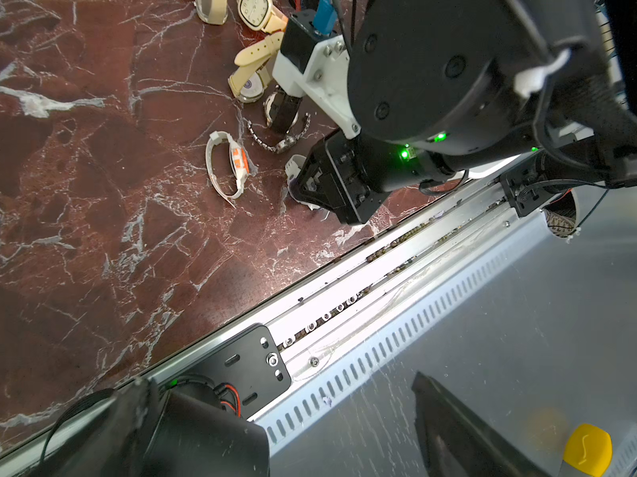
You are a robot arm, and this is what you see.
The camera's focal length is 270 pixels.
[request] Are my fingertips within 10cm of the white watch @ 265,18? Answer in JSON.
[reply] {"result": false}
